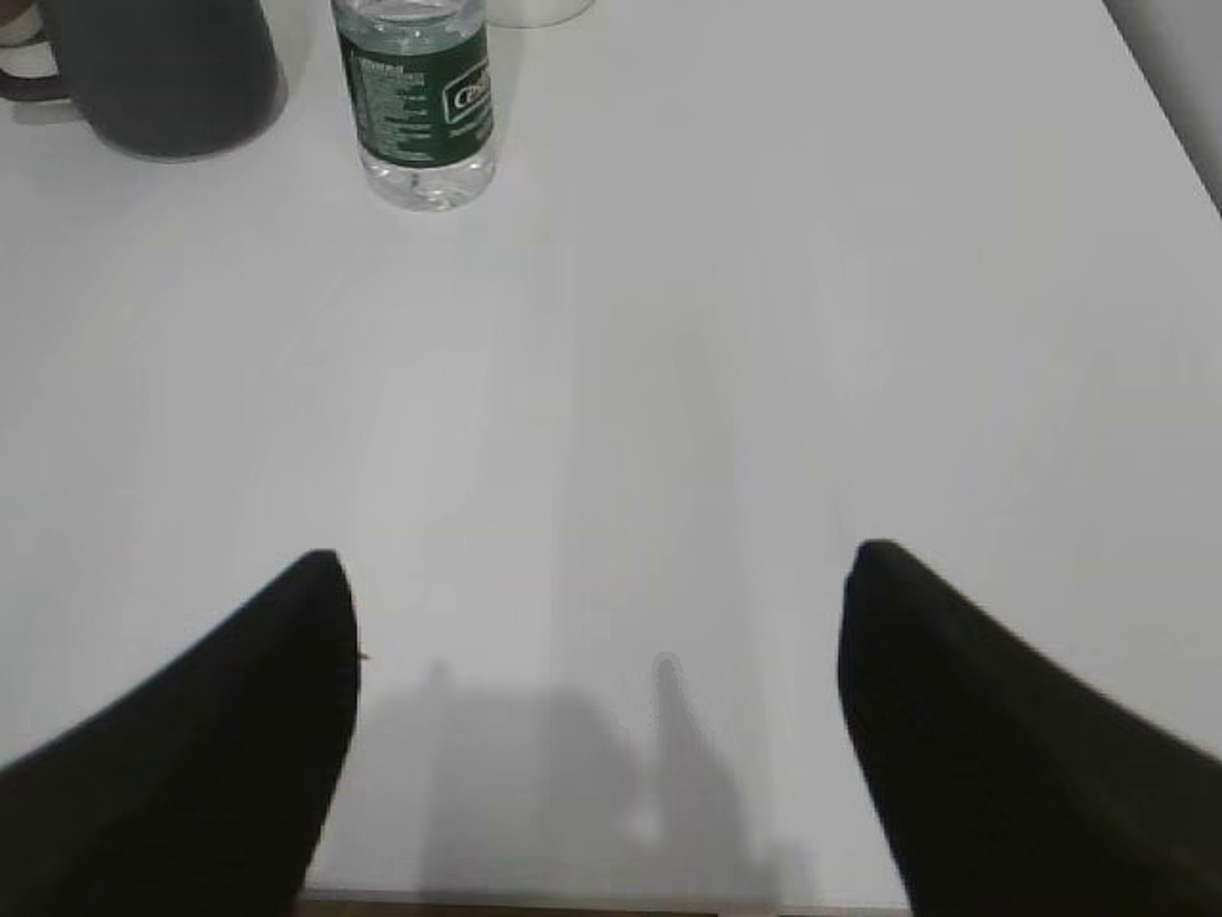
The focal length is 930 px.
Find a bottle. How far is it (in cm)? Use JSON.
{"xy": [413, 52], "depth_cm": 33.9}
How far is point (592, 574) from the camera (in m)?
0.307
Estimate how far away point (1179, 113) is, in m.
0.477
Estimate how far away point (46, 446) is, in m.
0.326
